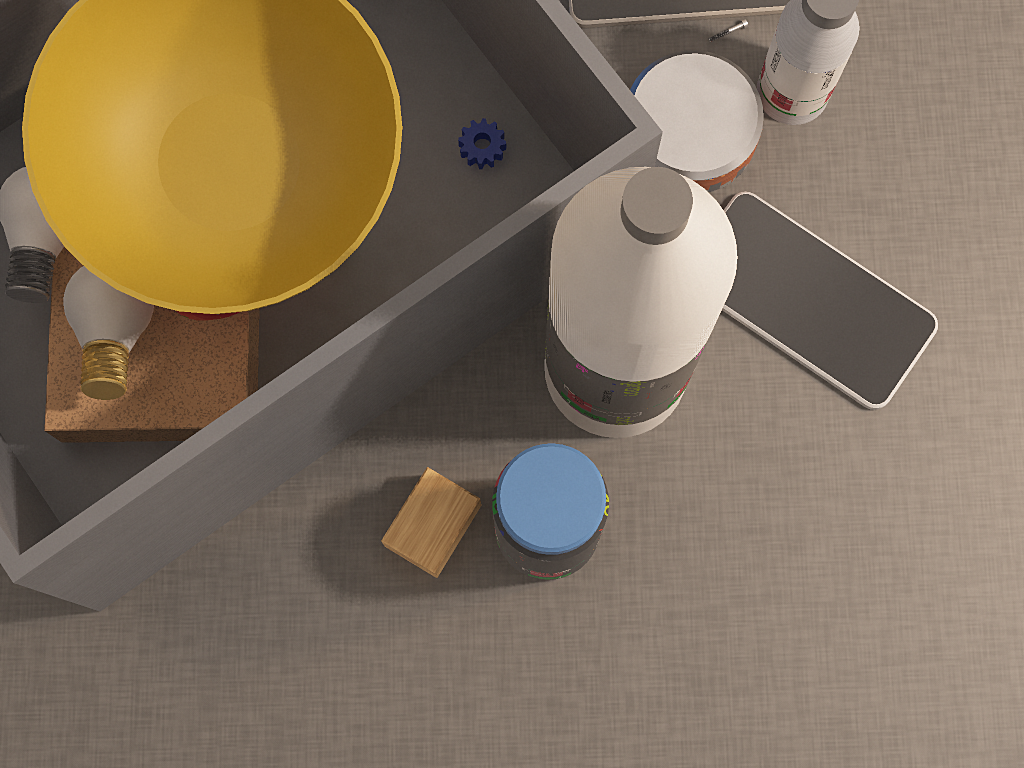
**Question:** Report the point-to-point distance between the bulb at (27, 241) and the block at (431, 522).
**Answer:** ~28.4cm

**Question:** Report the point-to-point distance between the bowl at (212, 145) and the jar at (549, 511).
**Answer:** ~27.5cm

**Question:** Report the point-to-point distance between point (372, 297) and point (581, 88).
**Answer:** ~19.8cm

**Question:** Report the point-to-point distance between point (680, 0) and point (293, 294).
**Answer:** ~36.8cm

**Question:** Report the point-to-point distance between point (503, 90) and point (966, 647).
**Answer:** ~44.3cm

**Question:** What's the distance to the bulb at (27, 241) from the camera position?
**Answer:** ~94.0cm

